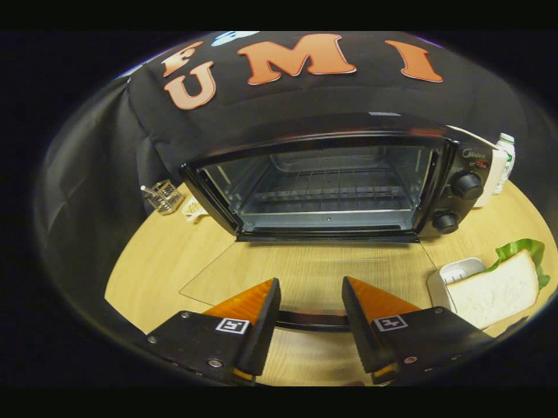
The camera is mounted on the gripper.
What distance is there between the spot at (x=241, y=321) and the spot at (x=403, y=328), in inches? 3.0 inches.
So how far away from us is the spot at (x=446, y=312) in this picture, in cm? 5.2 centimetres.
